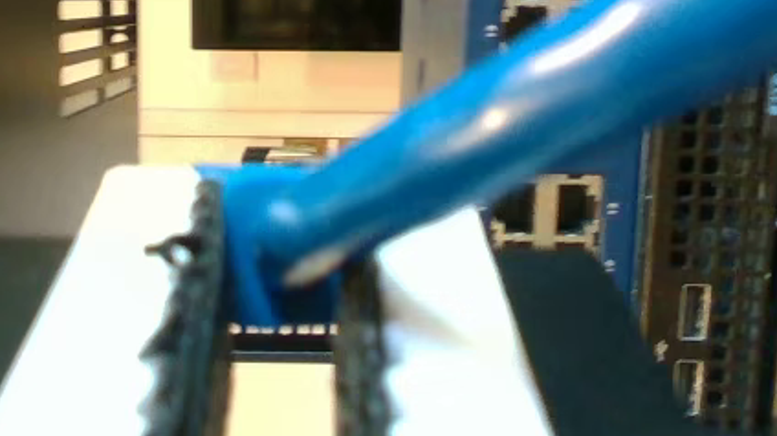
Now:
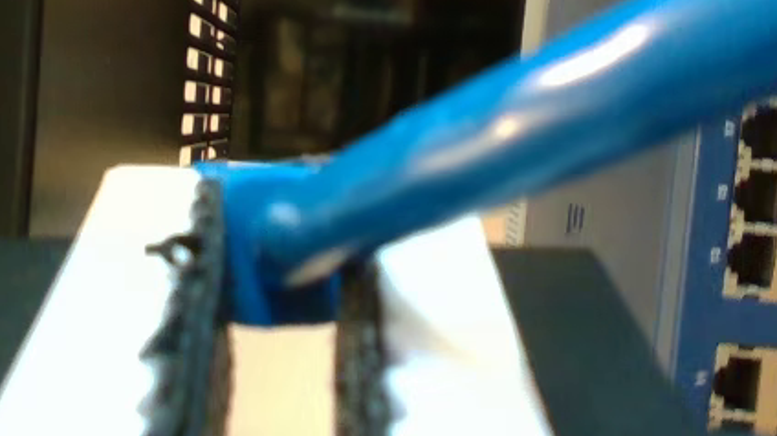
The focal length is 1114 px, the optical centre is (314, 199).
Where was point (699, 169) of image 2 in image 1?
[463, 13]
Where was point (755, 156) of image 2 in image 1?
out of view
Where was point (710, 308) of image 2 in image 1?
hidden
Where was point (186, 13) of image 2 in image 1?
out of view
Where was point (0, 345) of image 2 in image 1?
on the gripper
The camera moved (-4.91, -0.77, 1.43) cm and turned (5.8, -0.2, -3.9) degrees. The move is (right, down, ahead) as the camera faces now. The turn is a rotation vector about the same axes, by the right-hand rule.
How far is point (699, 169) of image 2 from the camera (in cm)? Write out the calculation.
Same point in image 1: (463, 13)
Lens distortion: small
Without the rotation = (463, 13) rotated by (-5.8, 0.2, 3.9) degrees = (474, 138)
Parallax in x = 474 - 699 = -225 px
Pixels from centre = 474 - 314 = 160 px
Depth = (focal length · move right - pixels from centre · move ahead) / parallax = (1114 · (-4.91) - 160 · 1.43) / (-225) = (-5469.74 - 228.8) / (-225) = -5698.54 / (-225) = 25.3 cm
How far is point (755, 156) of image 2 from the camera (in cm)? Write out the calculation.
Same point in image 1: out of view, so can't triangulate
Depth by eye ≈ 25.5 cm
